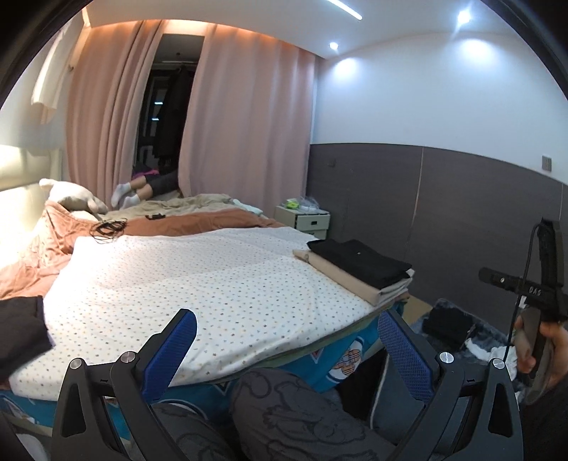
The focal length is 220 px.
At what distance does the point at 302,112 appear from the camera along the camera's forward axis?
2.099m

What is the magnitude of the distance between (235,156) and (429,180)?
1.705 meters

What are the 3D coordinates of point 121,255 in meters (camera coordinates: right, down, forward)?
(-0.720, 0.045, 0.744)

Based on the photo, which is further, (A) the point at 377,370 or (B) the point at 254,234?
(B) the point at 254,234

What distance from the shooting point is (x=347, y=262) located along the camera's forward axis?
0.722 metres

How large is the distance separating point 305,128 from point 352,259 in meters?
1.978

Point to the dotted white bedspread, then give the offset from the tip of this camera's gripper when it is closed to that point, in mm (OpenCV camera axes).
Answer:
[213,284], offset (-226, 86, 507)

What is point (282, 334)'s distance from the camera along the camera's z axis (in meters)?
0.465

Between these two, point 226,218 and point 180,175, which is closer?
point 226,218

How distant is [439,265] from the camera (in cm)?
133.4

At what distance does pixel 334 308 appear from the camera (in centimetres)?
58.3

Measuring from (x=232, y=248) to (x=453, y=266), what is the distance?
4.929 ft

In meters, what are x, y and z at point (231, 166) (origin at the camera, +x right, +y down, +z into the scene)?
(-0.518, -0.755, 1.908)

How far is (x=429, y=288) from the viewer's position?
141.3 centimetres

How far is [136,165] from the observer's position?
85.06 inches

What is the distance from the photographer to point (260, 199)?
6.935ft

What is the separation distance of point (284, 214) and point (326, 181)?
2.007 ft
